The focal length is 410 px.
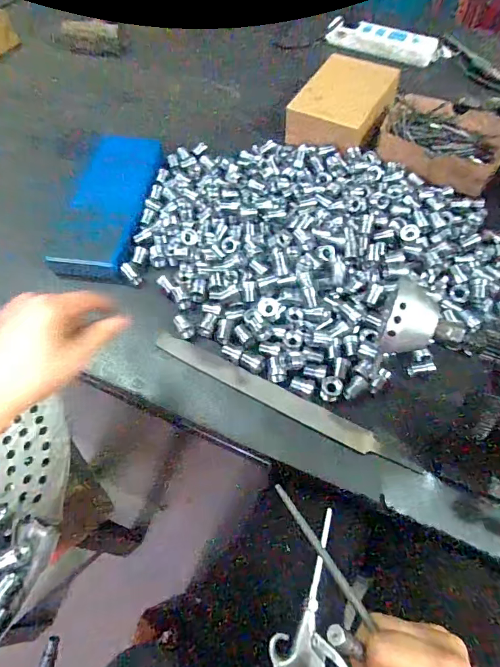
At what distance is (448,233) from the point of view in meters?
0.519

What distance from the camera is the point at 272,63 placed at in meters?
0.868

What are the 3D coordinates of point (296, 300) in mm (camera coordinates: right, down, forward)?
(53, -37, 467)

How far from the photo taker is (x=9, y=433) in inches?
18.42

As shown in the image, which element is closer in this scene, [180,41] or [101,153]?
[180,41]

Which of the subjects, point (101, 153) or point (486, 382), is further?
point (101, 153)

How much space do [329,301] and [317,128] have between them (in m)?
0.309

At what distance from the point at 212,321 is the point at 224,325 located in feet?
0.047

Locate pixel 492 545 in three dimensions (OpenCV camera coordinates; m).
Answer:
(0.219, 0.191, 0.372)

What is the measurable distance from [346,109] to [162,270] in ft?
1.214

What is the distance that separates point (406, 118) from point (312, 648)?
2.288ft

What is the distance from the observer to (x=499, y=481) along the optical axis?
0.378 meters

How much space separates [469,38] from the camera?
738mm

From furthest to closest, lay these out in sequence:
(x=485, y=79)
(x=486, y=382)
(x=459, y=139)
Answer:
1. (x=485, y=79)
2. (x=459, y=139)
3. (x=486, y=382)

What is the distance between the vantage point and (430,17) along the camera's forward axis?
753mm

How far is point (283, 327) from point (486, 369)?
20.7cm

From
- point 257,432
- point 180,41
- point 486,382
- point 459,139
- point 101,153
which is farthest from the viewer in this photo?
point 101,153

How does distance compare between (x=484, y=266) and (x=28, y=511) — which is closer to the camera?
(x=28, y=511)

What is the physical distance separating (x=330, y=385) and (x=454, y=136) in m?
0.454

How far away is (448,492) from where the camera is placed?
39.3 centimetres

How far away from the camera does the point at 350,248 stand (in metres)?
0.502

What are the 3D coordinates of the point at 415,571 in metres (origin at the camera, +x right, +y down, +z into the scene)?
(0.157, 0.226, 0.391)

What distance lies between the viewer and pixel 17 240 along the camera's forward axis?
94.6cm
